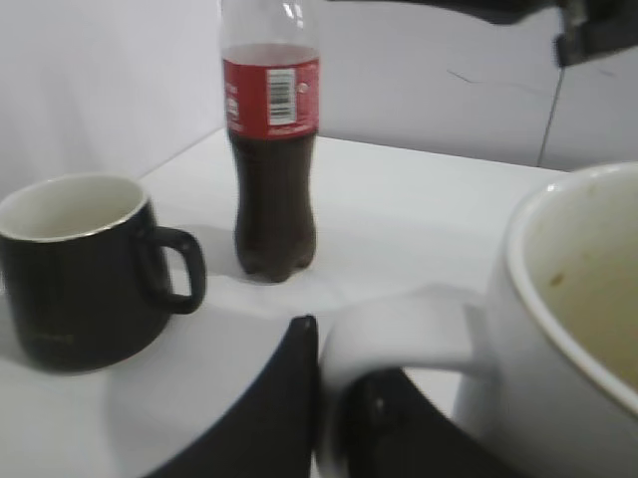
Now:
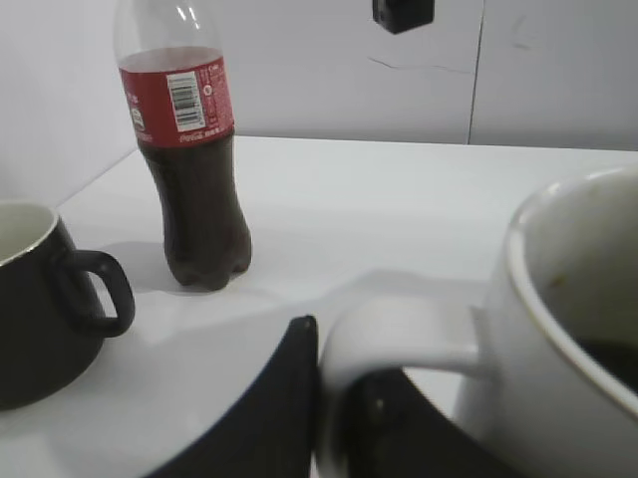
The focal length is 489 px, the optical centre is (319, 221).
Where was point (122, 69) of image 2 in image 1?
[224, 59]
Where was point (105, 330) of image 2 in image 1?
[176, 306]
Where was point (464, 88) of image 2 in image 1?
[541, 110]
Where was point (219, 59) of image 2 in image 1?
[317, 59]
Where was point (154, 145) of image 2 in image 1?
[243, 136]
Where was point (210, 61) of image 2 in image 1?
[309, 60]
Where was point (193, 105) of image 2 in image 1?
[287, 100]
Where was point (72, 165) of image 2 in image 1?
[148, 143]
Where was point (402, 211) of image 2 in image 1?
[466, 228]
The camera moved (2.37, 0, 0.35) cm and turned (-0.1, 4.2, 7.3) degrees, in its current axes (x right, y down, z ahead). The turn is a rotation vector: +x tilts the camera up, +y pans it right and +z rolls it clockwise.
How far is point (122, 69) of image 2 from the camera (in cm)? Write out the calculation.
Match in image 1: (224, 59)
Lens distortion: small
Without the rotation = (224, 59) rotated by (0.1, -4.2, -7.3) degrees = (166, 71)
Disparity in x = 166 - 122 = 44 px
Pixels from centre = 166 - 319 = -153 px
Depth = (focal length * move right - pixels from centre * move ahead) / disparity = (489 * 2.37 - (-153) * 0.35) / 44 = (1158.93 - (-53.55)) / 44 = 1212.48 / 44 = 27.6 cm
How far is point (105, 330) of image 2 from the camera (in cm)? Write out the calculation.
Match in image 1: (176, 306)
Lens distortion: small
Without the rotation = (176, 306) rotated by (0.1, -4.2, -7.3) degrees = (149, 327)
Disparity in x = 149 - 105 = 44 px
Pixels from centre = 149 - 319 = -170 px
Depth = (focal length * move right - pixels from centre * move ahead) / disparity = (489 * 2.37 - (-170) * 0.35) / 44 = (1158.93 - (-59.5)) / 44 = 1218.43 / 44 = 27.7 cm
